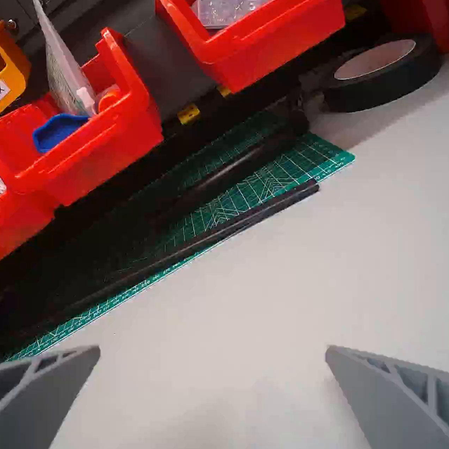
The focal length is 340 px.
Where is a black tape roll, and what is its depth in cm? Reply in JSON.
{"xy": [372, 77], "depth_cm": 26.4}
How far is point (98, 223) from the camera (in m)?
0.475
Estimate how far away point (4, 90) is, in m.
0.259
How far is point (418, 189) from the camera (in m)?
0.178
